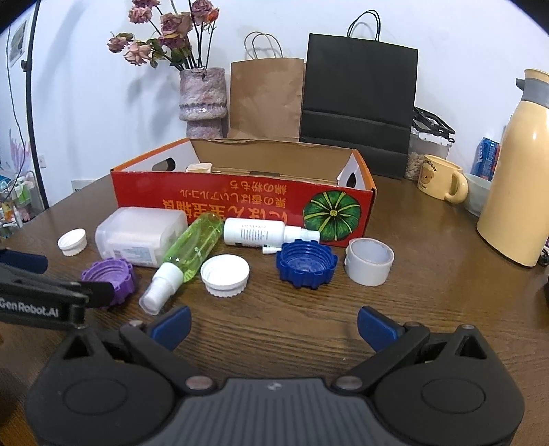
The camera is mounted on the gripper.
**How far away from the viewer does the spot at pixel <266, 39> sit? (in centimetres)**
About 52.9 cm

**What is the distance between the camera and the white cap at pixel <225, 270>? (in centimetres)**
About 21.1 cm

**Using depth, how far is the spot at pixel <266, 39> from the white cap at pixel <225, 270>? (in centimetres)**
About 67.2 cm

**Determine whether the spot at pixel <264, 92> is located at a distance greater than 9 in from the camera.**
Yes

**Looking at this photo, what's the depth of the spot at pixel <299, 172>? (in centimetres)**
About 46.6 cm

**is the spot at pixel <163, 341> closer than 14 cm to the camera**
Yes

